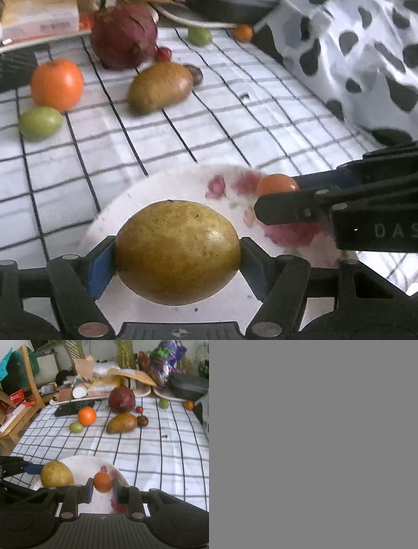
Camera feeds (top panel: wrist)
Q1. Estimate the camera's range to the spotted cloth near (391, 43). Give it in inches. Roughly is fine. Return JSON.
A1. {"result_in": 17}

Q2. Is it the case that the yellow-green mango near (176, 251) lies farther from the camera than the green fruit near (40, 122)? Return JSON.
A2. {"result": false}

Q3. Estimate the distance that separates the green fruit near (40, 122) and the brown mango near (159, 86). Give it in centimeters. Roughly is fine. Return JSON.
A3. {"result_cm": 11}

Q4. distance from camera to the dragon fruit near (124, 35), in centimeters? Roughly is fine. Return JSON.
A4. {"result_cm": 27}

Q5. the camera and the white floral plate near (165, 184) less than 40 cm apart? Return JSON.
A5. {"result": true}

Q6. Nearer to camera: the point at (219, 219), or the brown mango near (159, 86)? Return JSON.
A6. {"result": "point at (219, 219)"}

